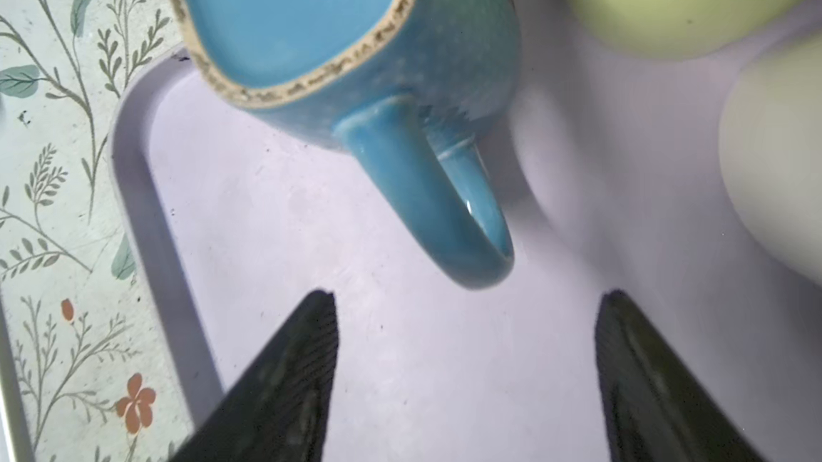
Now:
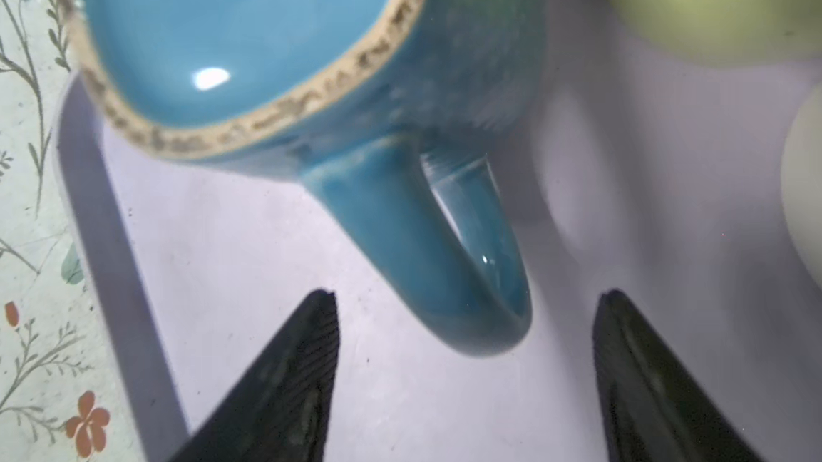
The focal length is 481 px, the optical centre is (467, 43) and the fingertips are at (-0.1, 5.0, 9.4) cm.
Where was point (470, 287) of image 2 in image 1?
[464, 226]
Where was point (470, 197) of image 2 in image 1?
[462, 170]
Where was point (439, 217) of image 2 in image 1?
[436, 164]
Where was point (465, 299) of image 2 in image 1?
[460, 237]
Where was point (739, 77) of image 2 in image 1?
[677, 68]
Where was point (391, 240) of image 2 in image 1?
[401, 178]
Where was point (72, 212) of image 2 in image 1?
[125, 213]
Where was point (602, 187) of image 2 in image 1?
[574, 168]
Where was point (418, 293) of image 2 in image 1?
[423, 228]
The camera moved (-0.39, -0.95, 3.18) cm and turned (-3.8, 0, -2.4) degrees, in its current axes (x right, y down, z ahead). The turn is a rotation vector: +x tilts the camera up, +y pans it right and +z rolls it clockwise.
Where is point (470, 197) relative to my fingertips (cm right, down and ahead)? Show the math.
Match in image 1: (462, 170)
Lens distortion: small
Corrected for the turn = (462, 170) rotated by (3.8, 0, 2.4) degrees = (458, 136)
Disparity in y = 136 - 197 = -61 px
Pixels from centre = 136 - 43 = 93 px
Depth = (focal length × move down - pixels from centre × move ahead) / disparity = (481 × (-0.95) - 93 × 3.18) / (-61) = (-456.95 - 295.74) / (-61) = -752.69 / (-61) = 12.3 cm
Right of the camera ≈ 0.1 cm
Down from the camera ≈ 3.7 cm
Offset = (right, down, depth) - fingertips = (0.1, 3.7, 12.3) - (-0.1, 5.0, 9.4) = (0.2, -1.3, 2.9) cm
Would closing now pinch that exact spot? no
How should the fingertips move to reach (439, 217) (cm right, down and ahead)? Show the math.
Match in image 1: (436, 164)
Lens distortion: small
Corrected for the turn = (436, 164) rotated by (3.8, 0, 2.4) degrees = (432, 129)
Disparity in y = 129 - 217 = -88 px
Pixels from centre = 129 - 43 = 86 px
Depth = (focal length × move down - pixels from centre × move ahead) / disparity = (481 × (-0.95) - 86 × 3.18) / (-88) = (-456.95 - 273.48) / (-88) = -730.43 / (-88) = 8.3 cm
Right of the camera ≈ -0.5 cm
Down from the camera ≈ 2.8 cm
Offset = (right, down, depth) - fingertips = (-0.5, 2.8, 8.3) - (-0.1, 5.0, 9.4) = (-0.4, -2.2, -1.1) cm
Would closing now pinch that exact spot? no
